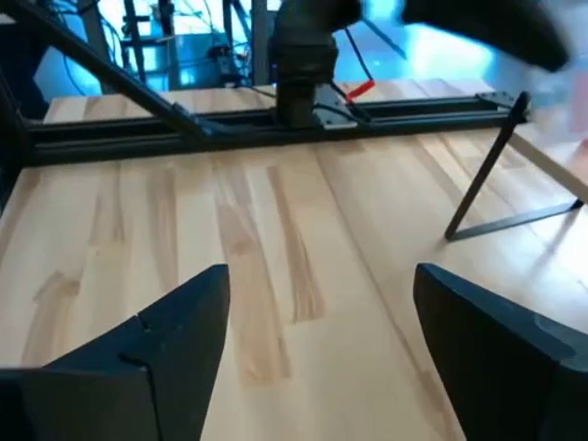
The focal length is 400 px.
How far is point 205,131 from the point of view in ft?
1.700

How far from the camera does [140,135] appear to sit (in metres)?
0.536

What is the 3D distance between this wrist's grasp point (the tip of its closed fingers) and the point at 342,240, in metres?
0.321

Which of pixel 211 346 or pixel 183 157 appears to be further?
pixel 183 157

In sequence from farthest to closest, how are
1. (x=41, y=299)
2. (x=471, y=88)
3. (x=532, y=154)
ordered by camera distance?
(x=471, y=88) → (x=41, y=299) → (x=532, y=154)

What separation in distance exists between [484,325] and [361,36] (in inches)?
130.86

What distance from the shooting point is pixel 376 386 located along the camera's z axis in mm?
313

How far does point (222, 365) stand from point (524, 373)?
0.284 m

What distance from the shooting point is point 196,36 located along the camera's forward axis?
2.372 meters

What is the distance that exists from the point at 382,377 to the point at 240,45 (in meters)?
2.327

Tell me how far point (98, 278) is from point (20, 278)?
7.2cm

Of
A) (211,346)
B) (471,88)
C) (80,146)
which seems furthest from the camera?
(471,88)

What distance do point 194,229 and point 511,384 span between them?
15.21 inches

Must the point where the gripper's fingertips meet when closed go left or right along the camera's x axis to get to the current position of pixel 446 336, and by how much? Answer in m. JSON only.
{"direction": "right", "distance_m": 0.025}

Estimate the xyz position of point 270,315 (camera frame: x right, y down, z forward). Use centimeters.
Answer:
(-2.1, 8.5, 35.5)

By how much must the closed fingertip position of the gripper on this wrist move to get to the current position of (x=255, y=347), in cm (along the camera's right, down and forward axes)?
(-4.3, 8.8, 22.3)

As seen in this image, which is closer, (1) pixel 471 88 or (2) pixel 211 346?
(2) pixel 211 346

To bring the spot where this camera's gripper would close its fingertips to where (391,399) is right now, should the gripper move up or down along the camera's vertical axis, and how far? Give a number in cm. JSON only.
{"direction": "down", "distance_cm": 12.1}

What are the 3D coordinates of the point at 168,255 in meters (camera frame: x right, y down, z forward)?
(-0.127, 0.035, 0.400)

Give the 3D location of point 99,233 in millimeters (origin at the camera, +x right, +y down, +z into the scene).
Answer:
(-204, 13, 415)

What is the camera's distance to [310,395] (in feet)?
1.002

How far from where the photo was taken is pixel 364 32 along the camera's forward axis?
3.088 m

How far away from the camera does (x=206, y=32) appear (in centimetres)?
237.9

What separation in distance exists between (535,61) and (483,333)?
0.484 ft

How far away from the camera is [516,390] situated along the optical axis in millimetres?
70

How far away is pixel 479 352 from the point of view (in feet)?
0.264

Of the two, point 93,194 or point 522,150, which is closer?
point 522,150
